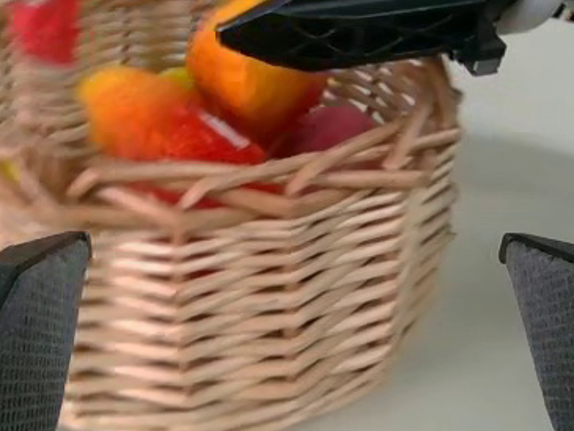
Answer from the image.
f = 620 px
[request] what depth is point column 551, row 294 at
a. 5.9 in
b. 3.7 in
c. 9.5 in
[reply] b. 3.7 in
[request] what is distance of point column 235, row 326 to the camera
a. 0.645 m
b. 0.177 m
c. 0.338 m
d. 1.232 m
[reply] b. 0.177 m
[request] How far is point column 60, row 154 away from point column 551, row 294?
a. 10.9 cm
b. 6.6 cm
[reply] a. 10.9 cm
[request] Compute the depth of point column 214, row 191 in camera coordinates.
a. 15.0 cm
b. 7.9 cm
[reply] a. 15.0 cm
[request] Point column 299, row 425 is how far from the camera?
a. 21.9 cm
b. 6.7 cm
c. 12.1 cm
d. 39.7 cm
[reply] a. 21.9 cm
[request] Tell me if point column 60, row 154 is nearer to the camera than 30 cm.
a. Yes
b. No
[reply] a. Yes
